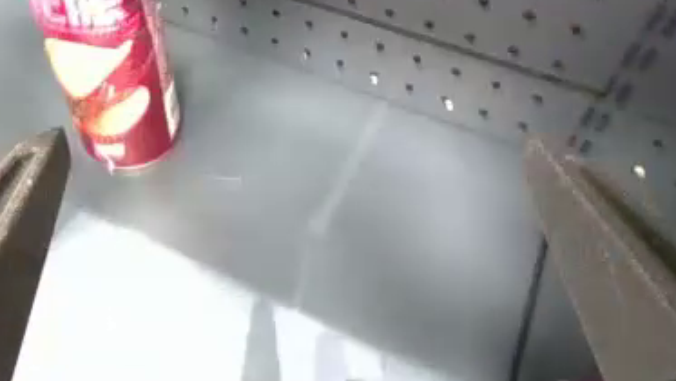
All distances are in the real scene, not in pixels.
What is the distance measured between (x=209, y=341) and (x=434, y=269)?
132 mm

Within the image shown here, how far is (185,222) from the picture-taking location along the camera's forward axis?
1.162ft

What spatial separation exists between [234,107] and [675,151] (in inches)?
10.40

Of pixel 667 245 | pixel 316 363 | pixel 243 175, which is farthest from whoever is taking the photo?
pixel 243 175

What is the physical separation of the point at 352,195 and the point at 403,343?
0.096 meters

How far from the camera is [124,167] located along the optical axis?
1.187 ft

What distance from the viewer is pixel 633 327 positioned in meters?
0.093

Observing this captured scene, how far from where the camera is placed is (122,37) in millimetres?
283

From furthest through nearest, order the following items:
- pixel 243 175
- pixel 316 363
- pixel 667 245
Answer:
1. pixel 243 175
2. pixel 316 363
3. pixel 667 245

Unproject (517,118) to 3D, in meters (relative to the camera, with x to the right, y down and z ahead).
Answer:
(0.108, -0.045, 0.381)

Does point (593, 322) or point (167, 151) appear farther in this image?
point (167, 151)

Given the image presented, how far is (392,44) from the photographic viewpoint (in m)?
0.378

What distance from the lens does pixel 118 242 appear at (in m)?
0.341

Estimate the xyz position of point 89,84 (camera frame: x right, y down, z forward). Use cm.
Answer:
(-13.2, -5.7, 30.1)

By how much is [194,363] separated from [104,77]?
157mm

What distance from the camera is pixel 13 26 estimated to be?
1.469ft

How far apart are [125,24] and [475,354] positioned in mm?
245

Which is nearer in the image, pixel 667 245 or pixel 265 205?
pixel 667 245

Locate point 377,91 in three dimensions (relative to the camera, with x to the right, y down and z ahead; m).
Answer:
(0.025, -0.068, 0.409)

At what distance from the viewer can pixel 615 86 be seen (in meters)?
0.342

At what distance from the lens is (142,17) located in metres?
0.287

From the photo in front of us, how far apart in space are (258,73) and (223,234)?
5.27 inches

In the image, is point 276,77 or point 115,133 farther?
point 276,77
